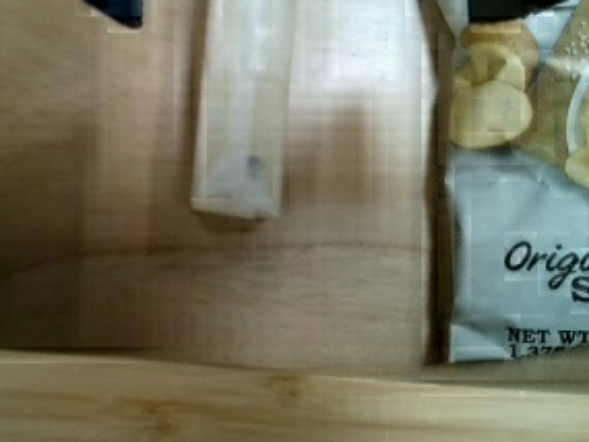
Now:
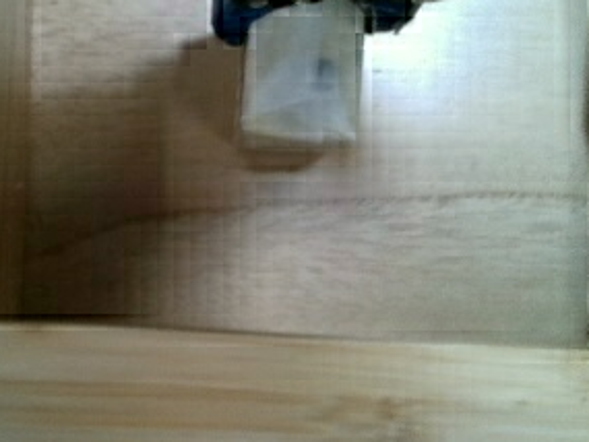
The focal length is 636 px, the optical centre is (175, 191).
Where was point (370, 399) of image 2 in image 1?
[139, 401]
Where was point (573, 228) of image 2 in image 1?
[411, 273]
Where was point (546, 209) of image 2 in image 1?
[389, 258]
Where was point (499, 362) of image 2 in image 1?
[225, 379]
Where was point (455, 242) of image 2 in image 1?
[314, 282]
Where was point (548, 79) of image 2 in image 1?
[393, 152]
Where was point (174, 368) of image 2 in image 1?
[11, 376]
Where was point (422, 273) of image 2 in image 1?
[287, 306]
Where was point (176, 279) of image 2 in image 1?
[90, 306]
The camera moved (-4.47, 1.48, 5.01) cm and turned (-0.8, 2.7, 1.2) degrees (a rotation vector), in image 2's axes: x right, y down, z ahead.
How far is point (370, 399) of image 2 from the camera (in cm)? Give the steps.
Same point in image 1: (139, 401)
Lens distortion: small
Without the rotation = (139, 401) rotated by (0.8, -2.7, -1.2) degrees = (113, 393)
Parallax in x = 113 - 370 = -257 px
Pixels from centre = 113 - 175 = -62 px
Depth = (focal length * move right - pixels from centre * move ahead) / parallax = (636 * (-4.47) - (-62) * 5.01) / (-257) = (-2842.92 - (-310.62)) / (-257) = -2532.3 / (-257) = 9.9 cm
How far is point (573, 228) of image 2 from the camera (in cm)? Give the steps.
Same point in image 1: (411, 273)
Lens distortion: small
Without the rotation = (411, 273) rotated by (0.8, -2.7, -1.2) degrees = (379, 258)
Parallax in x = 379 - 573 = -194 px
Pixels from centre = 379 - 175 = 204 px
Depth = (focal length * move right - pixels from centre * move ahead) / parallax = (636 * (-4.47) - 204 * 5.01) / (-194) = (-2842.92 - 1022.04) / (-194) = -3864.96 / (-194) = 19.9 cm
